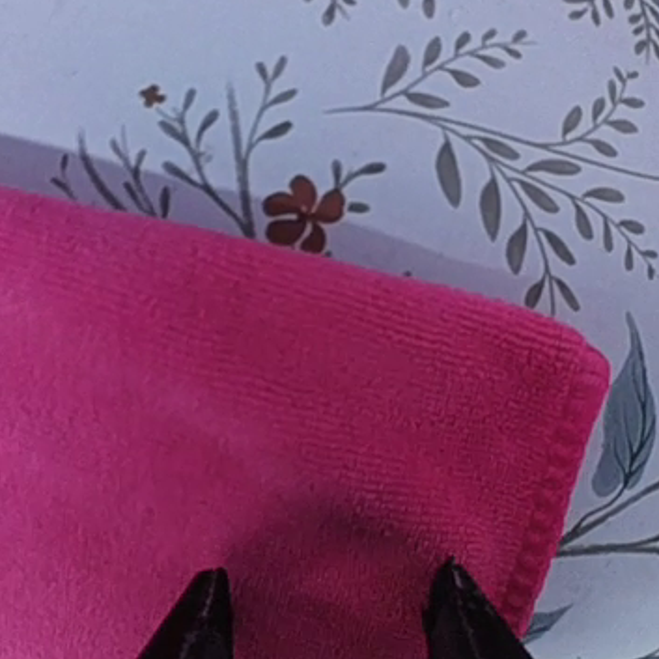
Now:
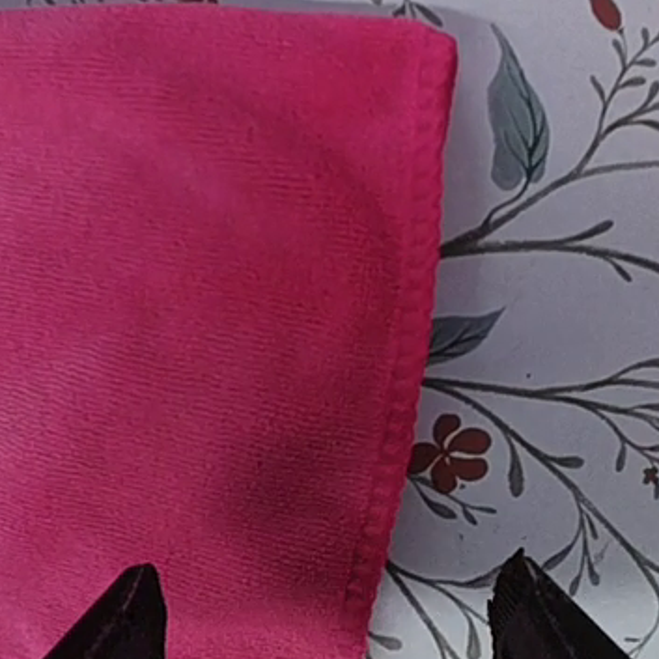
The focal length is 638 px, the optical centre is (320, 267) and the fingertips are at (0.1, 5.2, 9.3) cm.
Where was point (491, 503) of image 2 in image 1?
out of view
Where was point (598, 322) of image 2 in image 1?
[649, 611]
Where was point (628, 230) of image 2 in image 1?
out of view
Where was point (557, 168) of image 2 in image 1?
[653, 474]
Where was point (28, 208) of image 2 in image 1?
[71, 479]
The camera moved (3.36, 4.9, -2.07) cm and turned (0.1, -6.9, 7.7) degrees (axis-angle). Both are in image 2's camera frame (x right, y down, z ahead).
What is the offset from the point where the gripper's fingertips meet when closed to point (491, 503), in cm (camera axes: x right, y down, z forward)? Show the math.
Match in image 1: out of view, so can't triangulate
Depth by eye ≈ 11.6 cm
Right of the camera ≈ 3.3 cm
Down from the camera ≈ 4.6 cm
Offset = (right, down, depth) - fingertips = (3.3, 4.6, 11.6) - (0.1, 5.2, 9.3) = (3.2, -0.6, 2.3) cm
Would the fingertips close on that exact spot? no
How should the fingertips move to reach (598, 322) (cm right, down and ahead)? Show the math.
Match in image 1: (649, 611)
Lens distortion: too large to triangulate
Depth by eye ≈ 11.6 cm
Right of the camera ≈ 5.4 cm
Down from the camera ≈ 1.1 cm
Offset = (right, down, depth) - fingertips = (5.4, 1.1, 11.6) - (0.1, 5.2, 9.3) = (5.3, -4.1, 2.3) cm
Would the fingertips close on that exact spot? no
